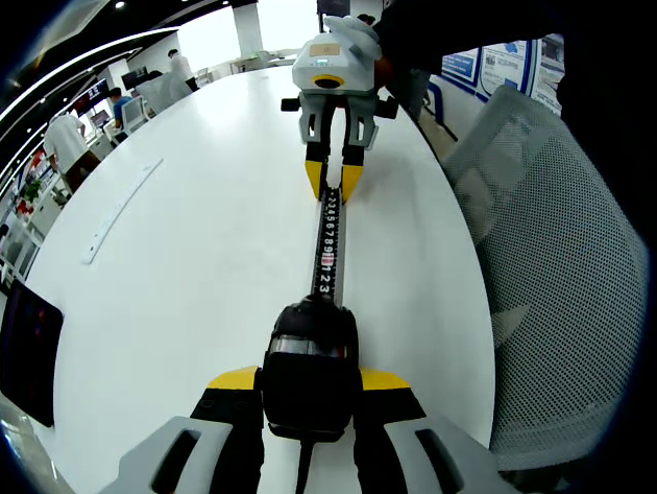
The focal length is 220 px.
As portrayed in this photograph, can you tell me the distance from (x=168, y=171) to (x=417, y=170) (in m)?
0.47

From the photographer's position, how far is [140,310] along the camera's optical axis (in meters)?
0.18

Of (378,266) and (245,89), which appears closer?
(378,266)

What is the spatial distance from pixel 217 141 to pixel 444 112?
263.8cm

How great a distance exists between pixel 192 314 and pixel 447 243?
11.03 inches

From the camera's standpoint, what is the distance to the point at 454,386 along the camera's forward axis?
138mm

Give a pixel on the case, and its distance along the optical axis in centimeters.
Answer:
[311, 365], 8.1 centimeters

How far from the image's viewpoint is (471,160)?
0.28 meters

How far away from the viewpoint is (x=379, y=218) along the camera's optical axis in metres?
0.25

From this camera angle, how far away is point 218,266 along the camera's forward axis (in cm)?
21.3

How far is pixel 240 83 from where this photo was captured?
881 mm

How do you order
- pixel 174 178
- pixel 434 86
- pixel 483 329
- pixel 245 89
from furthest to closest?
pixel 434 86, pixel 245 89, pixel 174 178, pixel 483 329

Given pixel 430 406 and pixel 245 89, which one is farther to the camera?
pixel 245 89

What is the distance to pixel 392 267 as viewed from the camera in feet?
0.68

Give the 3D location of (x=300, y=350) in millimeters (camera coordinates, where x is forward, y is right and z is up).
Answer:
(85, -11, -43)

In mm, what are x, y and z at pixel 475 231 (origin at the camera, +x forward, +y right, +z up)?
(264, 207, 25)

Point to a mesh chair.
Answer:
[539,268]

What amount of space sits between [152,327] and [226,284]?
0.339 feet

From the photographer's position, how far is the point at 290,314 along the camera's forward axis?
0.339 feet
